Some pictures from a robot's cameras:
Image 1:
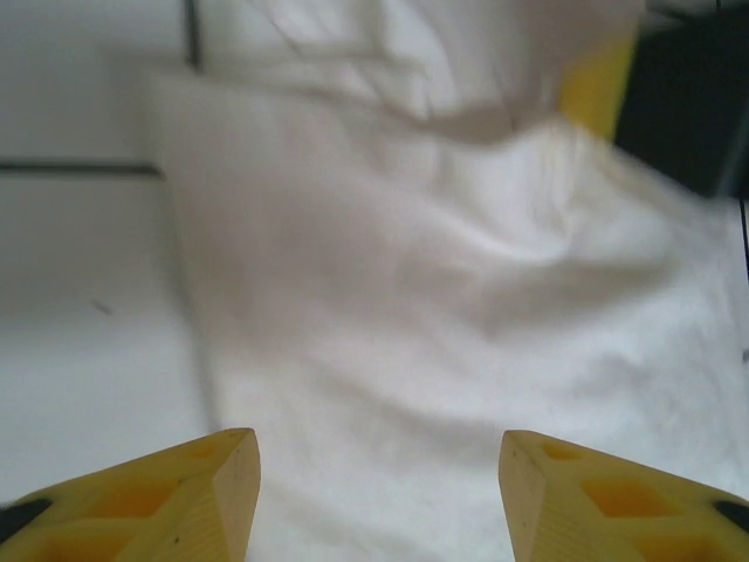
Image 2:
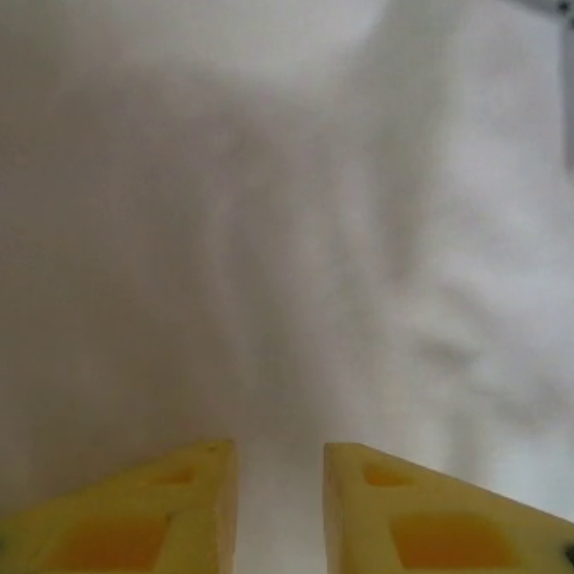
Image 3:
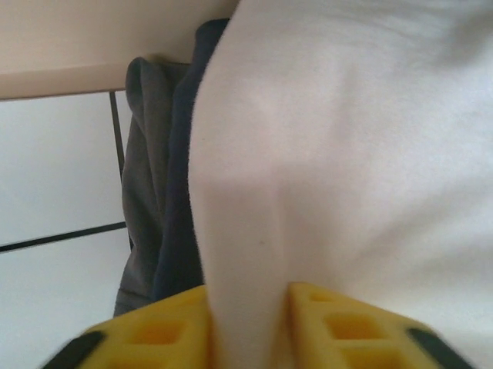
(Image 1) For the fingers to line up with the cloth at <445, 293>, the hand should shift 2.8 cm right.
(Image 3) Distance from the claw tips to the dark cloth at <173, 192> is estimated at 5.3 cm.
